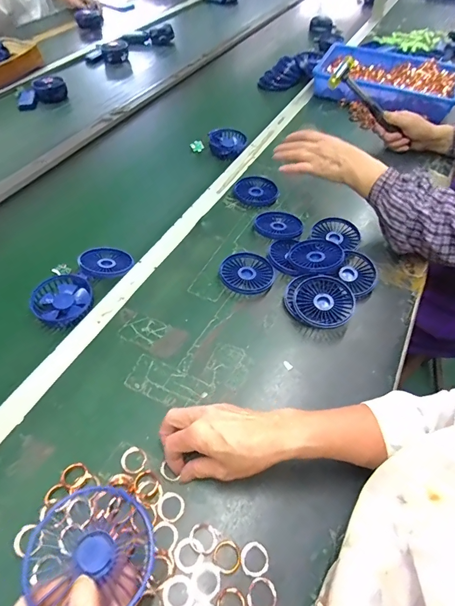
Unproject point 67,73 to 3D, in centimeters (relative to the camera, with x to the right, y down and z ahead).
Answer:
(-51.0, -73.3, 117.5)

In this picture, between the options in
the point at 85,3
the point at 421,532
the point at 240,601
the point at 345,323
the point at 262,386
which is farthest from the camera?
the point at 85,3

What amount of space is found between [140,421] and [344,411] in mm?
242

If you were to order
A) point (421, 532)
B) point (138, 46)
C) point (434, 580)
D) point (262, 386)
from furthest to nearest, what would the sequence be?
1. point (138, 46)
2. point (262, 386)
3. point (421, 532)
4. point (434, 580)

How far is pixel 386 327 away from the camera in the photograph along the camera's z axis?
551mm

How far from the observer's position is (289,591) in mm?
357

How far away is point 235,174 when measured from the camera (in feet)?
2.523

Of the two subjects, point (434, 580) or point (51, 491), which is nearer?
point (434, 580)

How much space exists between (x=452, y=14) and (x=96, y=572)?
276.0cm

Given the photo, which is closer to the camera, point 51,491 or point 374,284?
point 51,491

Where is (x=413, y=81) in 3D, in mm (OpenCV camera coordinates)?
(510, -607, 1007)

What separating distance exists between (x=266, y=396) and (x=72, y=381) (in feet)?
0.828

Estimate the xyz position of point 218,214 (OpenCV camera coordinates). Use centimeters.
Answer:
(-1.7, -16.7, 69.1)

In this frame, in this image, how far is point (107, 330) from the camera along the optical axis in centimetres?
52.9

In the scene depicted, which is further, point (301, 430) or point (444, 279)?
point (444, 279)

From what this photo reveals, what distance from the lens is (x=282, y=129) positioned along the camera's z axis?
2.975 feet

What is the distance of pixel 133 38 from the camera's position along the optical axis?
3.985 feet

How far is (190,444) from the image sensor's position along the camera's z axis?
14.72 inches

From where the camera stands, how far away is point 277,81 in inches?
42.18

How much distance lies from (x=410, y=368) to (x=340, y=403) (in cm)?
86.7

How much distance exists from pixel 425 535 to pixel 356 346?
0.310 metres

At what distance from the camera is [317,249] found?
0.614 metres

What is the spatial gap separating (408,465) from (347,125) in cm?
89.0
